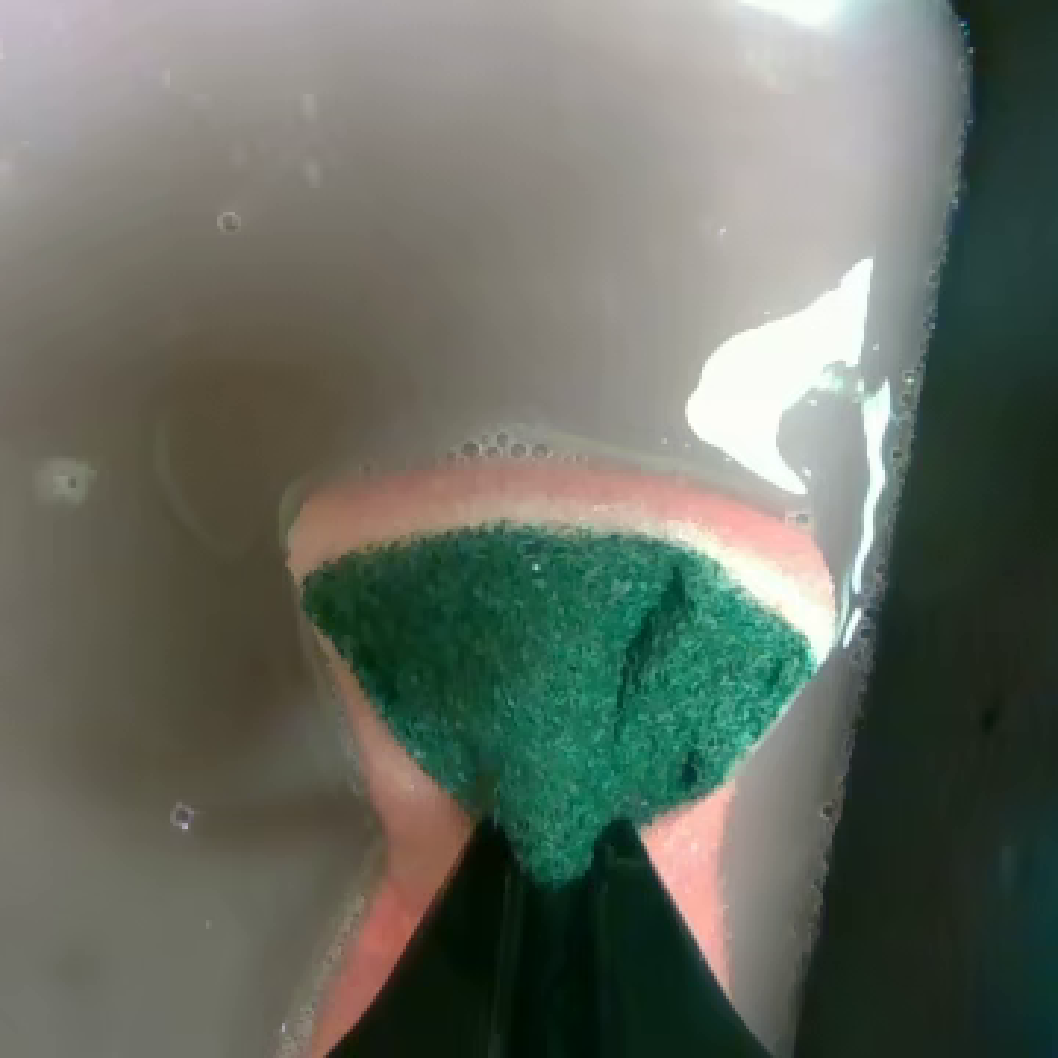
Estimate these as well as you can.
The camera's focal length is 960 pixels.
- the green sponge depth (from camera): 9.2 cm
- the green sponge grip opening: 3.8 cm
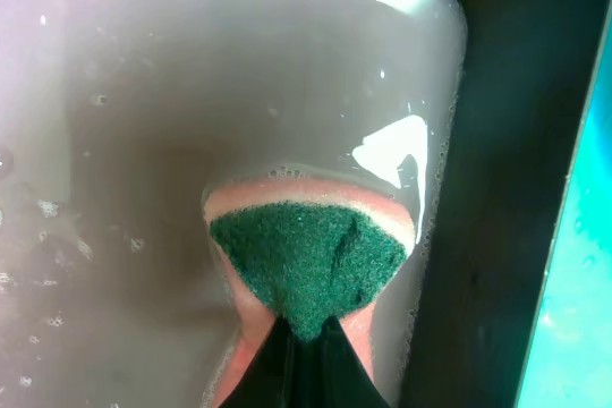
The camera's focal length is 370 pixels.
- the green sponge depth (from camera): 9.1 cm
